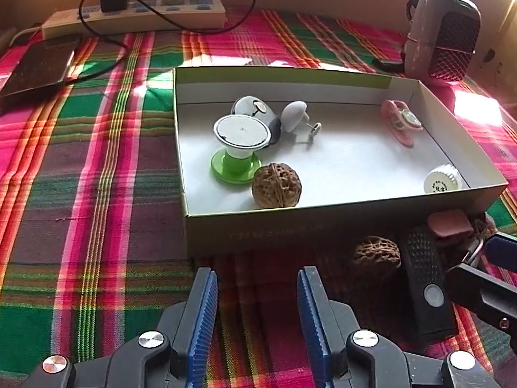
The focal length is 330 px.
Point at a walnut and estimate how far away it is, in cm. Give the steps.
Position in the image: (276, 186)
Opposite edges: (251, 187), (301, 183)
Size in pixels = √((301 - 251)² + (187 - 183)²) = 50 px
Physical size ≈ 2.8 cm
Depth = focal length · physical size / size in pixels = 330 · 2.8 / 50 = 18.5 cm
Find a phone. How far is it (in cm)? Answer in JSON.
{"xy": [39, 70], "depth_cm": 26.3}
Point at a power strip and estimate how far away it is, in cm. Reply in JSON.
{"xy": [134, 17], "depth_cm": 35.7}
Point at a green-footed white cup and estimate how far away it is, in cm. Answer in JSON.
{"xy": [237, 146], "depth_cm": 18.1}
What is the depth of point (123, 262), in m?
0.160
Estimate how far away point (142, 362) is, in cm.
6.9
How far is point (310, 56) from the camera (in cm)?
37.2
